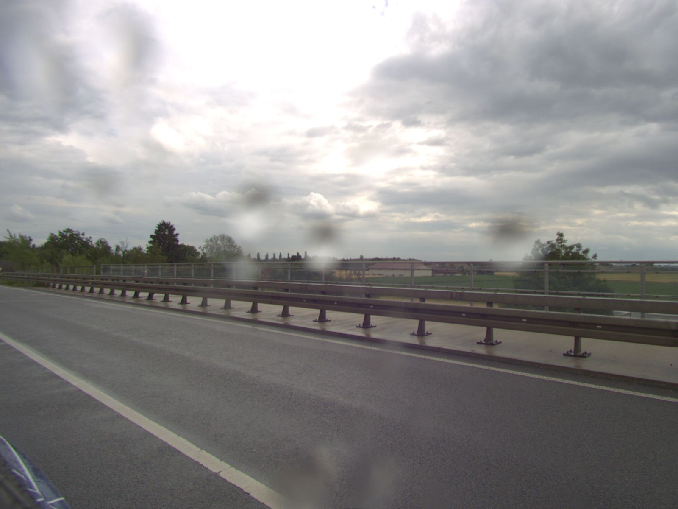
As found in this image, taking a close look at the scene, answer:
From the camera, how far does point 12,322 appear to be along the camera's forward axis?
37.8 feet

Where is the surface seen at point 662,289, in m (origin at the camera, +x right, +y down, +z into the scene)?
(6.08, 0.63, 7.68)

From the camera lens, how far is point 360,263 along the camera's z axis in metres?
13.0

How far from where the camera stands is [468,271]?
1051cm

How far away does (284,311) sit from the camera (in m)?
11.5

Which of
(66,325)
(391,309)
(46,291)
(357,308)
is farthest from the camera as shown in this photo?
(46,291)

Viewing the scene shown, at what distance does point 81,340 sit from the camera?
8.41 metres

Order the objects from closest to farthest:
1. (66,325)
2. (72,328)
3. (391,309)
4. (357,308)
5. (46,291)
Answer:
1. (391,309)
2. (357,308)
3. (72,328)
4. (66,325)
5. (46,291)

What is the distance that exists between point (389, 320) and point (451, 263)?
103 inches

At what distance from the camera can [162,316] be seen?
11849mm

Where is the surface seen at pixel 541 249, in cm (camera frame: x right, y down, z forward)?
(1750, -41, 3579)

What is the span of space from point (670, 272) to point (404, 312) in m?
5.07

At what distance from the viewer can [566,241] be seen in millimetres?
35624

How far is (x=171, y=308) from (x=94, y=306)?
13.6ft

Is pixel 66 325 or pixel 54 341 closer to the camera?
pixel 54 341

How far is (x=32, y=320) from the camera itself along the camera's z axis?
11.5 m

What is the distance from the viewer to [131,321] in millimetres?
11031

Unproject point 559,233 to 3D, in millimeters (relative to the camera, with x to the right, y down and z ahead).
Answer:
(19038, -1769, 35642)

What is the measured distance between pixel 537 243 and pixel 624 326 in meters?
32.5

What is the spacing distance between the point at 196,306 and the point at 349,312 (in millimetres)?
6864

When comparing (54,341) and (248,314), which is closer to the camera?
(54,341)

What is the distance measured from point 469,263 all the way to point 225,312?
6637 mm

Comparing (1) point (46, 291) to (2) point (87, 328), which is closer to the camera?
(2) point (87, 328)
